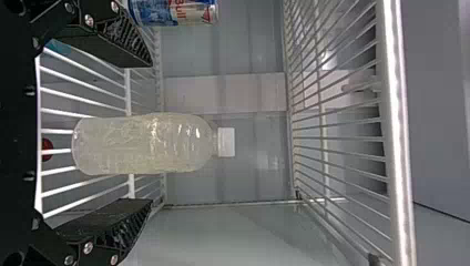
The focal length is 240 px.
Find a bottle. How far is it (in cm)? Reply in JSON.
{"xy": [163, 142], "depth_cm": 22.9}
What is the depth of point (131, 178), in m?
0.340
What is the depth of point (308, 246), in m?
0.293
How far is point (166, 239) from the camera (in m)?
0.328
